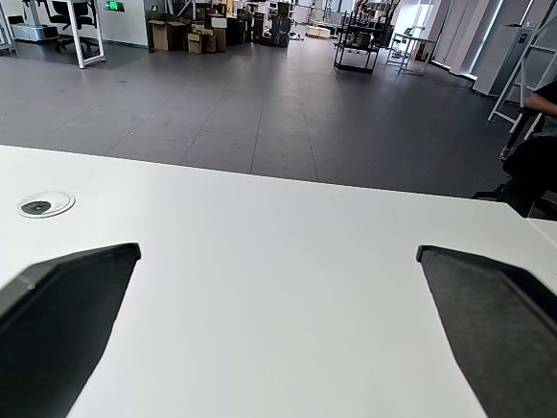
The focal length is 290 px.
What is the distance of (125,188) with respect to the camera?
409 mm

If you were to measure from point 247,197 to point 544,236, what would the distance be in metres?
0.481

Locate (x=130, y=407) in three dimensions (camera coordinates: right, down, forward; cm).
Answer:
(-10.0, 13.5, 18.8)

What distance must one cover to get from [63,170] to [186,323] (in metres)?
0.327

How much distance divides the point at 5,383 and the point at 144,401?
7.22 inches

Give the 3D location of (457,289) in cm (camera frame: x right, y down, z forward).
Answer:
(4.8, 2.2, 7.6)

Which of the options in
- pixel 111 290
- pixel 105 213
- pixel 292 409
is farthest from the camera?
pixel 105 213

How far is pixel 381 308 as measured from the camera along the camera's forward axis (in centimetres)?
29.0

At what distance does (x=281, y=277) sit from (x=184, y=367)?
129mm

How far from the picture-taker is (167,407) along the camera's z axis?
7.51 inches

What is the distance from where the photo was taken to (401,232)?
0.411 metres

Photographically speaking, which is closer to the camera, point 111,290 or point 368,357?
point 111,290

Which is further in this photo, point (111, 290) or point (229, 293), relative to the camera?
point (229, 293)

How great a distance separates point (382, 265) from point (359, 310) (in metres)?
0.084

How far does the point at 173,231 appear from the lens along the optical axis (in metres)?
0.347

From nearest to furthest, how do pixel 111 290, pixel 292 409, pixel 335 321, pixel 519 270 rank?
pixel 519 270
pixel 111 290
pixel 292 409
pixel 335 321

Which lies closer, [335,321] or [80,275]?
[80,275]

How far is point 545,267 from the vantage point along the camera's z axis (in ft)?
1.294

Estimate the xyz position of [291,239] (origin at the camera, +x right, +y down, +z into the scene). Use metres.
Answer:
(0.017, 0.038, 0.365)

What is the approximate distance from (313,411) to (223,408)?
0.065m

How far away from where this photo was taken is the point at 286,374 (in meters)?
0.221

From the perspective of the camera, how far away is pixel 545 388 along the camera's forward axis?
46 mm

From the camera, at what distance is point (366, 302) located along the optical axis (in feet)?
0.963
